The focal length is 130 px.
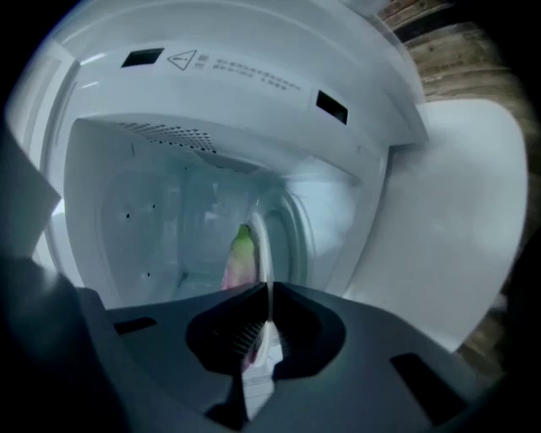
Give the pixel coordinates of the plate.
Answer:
[260, 245]

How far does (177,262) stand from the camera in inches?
10.29

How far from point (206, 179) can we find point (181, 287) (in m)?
0.264

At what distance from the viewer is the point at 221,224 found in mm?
276

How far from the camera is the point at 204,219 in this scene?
268mm

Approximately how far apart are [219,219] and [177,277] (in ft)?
0.609

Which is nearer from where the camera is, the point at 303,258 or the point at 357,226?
the point at 357,226

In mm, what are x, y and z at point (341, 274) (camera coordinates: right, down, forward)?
(70, 58, 111)

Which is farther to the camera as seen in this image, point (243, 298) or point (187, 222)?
point (187, 222)

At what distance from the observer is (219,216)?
27.1cm

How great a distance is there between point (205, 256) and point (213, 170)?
204 millimetres

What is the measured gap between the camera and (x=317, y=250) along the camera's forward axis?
0.422ft

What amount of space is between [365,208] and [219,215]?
26.4 centimetres

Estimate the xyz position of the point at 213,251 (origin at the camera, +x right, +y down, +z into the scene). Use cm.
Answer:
(-14.0, 8.6, 28.7)

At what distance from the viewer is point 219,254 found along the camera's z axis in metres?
0.290

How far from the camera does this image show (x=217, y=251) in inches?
11.34

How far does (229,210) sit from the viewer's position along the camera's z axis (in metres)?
0.272

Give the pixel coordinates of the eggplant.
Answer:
[240, 254]

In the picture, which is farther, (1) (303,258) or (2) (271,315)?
(1) (303,258)
